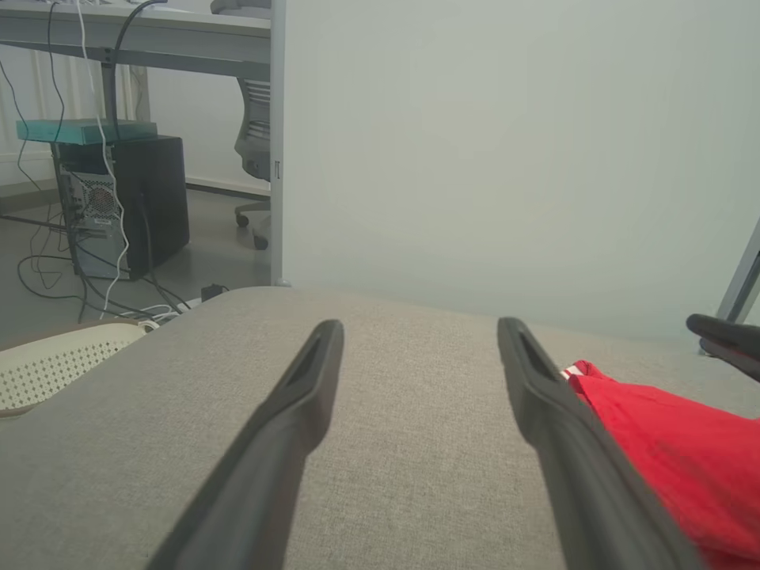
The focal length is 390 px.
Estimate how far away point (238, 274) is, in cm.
164.8
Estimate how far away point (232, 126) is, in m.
2.635
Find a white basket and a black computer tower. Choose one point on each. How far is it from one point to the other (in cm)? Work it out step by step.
White basket: pixel (9, 378), depth ≈ 70.1 cm
Black computer tower: pixel (146, 159), depth ≈ 121.1 cm
Offset in the image plane ≈ 61.3 cm
Depth offset = 121.1 − 70.1 = 51.0 cm
Straight-line distance = √(offset in the image plane² + depth offset²) = √(61.3² + 51.0²) = 79.7 cm
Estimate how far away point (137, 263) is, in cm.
130.7
